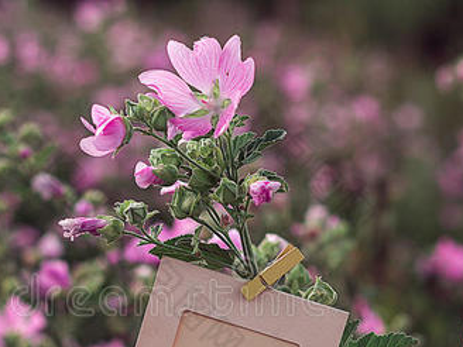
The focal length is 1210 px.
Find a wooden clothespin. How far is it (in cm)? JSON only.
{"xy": [273, 271], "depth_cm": 58.8}
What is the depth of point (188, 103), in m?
0.578
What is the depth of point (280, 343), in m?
0.588
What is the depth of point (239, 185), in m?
0.580
